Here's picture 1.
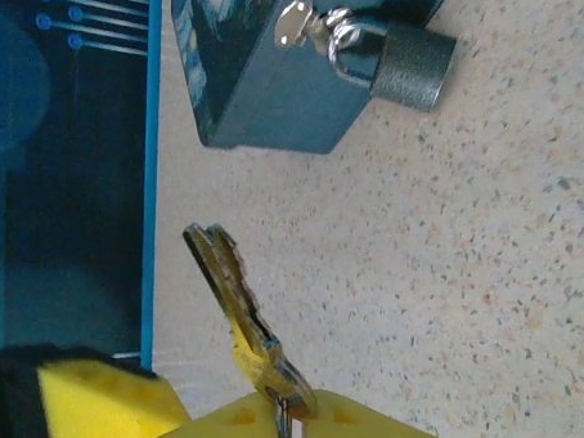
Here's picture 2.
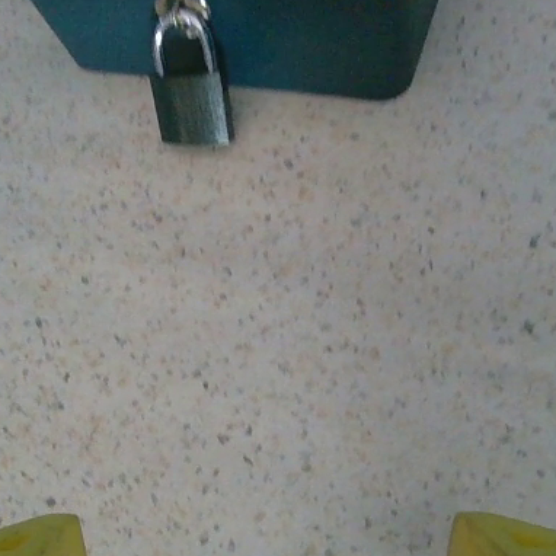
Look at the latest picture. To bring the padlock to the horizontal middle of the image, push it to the right.
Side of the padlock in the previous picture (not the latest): right.
